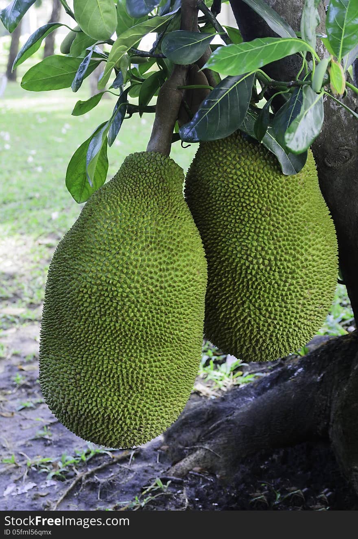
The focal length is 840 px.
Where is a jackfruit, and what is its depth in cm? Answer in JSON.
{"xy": [125, 307], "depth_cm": 116.9}
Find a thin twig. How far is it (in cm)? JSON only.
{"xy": [90, 472], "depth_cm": 176.6}
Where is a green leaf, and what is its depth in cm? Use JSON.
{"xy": [252, 54], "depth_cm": 105.9}
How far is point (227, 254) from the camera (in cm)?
123.1
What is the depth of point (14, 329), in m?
2.54
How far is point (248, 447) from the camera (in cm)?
169.0
